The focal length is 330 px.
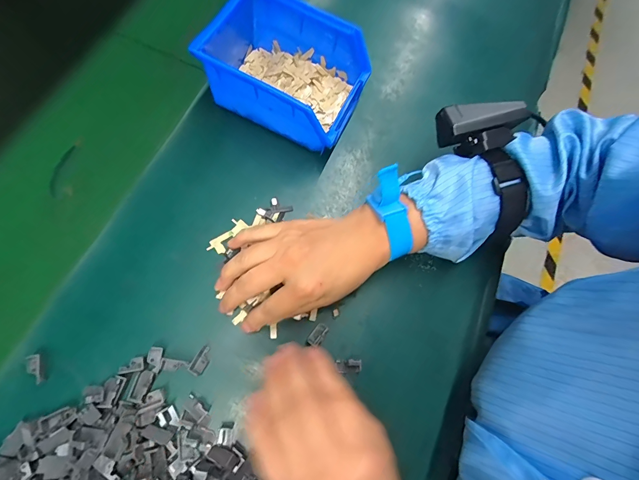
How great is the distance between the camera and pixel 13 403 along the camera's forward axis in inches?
9.84

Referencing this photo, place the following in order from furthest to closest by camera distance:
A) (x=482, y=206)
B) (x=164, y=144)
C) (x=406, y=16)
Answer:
(x=406, y=16) > (x=164, y=144) > (x=482, y=206)

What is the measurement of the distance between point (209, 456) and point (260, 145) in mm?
274

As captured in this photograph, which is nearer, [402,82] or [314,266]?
[314,266]

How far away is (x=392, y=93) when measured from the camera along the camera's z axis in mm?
385

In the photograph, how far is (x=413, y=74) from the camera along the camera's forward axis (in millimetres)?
392

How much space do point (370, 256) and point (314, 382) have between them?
10.4cm

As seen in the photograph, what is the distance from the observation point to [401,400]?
0.938ft

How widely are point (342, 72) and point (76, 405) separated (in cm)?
38.0

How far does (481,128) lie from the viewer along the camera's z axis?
277 mm

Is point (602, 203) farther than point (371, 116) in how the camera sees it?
No

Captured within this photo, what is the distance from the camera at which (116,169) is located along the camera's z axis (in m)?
0.329

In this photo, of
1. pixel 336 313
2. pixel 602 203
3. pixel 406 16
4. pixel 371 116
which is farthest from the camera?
pixel 406 16

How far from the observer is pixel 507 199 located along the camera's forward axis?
0.272m

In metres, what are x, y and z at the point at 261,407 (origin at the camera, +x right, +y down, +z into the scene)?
(-0.038, 0.109, 0.217)

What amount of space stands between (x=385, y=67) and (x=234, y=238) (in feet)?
0.920

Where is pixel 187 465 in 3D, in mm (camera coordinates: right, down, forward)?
(-98, 166, 246)

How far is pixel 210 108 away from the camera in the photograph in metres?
0.339

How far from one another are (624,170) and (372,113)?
232 millimetres

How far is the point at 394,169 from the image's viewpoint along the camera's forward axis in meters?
0.262

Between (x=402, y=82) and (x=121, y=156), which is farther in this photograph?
(x=402, y=82)

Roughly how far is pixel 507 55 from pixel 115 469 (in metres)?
0.604

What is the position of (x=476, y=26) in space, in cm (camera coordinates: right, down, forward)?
(21.0, -28.5, 44.6)
